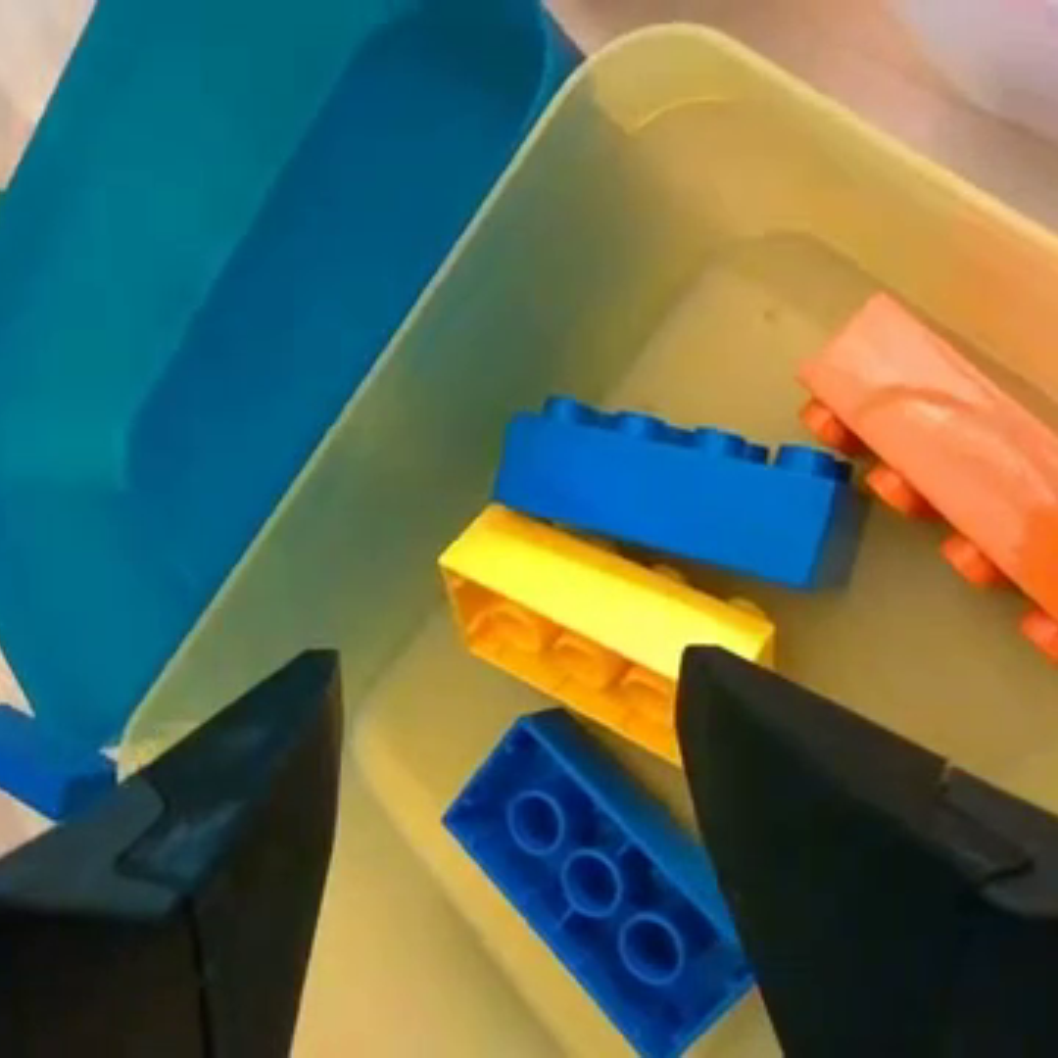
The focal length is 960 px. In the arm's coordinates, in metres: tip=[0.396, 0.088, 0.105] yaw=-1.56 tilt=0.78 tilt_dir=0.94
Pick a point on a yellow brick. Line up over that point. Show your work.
Yellow brick: pixel (598, 615)
Going straight down, the gripper lands at: (806, 654)
Gap right in the picture ≈ -0.027 m
Gap up in the picture ≈ 0.007 m
Picture right, in the arm's axes = (cos(yaw), sin(yaw)) = (cos(-1.56), sin(-1.56)) = (0.011, -1.000)
Picture up, in the arm's axes = (-sin(yaw), cos(yaw)) = (1.000, 0.011)
Move = gap right · picture right + gap up · picture up = -0.027 · (0.011, -1.000) + 0.007 · (1.000, 0.011) = (0.007, 0.027) m
Target = tip + move = (0.396, 0.088) + (0.007, 0.027) = (0.403, 0.115) m
Distance to move = √(0.007² + 0.027²) = 0.028 m
Lined up to begin with (within 0.02 m)? 0.028 ≥ 0.02, so no
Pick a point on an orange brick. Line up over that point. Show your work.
Orange brick: pixel (994, 468)
Going straight down, the gripper lands at: (806, 654)
Gap right in the picture ≈ 0.037 m
Gap up in the picture ≈ 0.031 m
Picture right, in the arm's axes = (cos(yaw), sin(yaw)) = (cos(-1.56), sin(-1.56)) = (0.011, -1.000)
Picture up, in the arm's axes = (-sin(yaw), cos(yaw)) = (1.000, 0.011)
Move = gap right · picture right + gap up · picture up = 0.037 · (0.011, -1.000) + 0.031 · (1.000, 0.011) = (0.031, -0.037) m
Target = tip + move = (0.396, 0.088) + (0.031, -0.037) = (0.427, 0.051) m
Distance to move = √(0.031² + (-0.037)²) = 0.048 m
Lined up to begin with (within 0.02 m)? 0.048 ≥ 0.02, so no
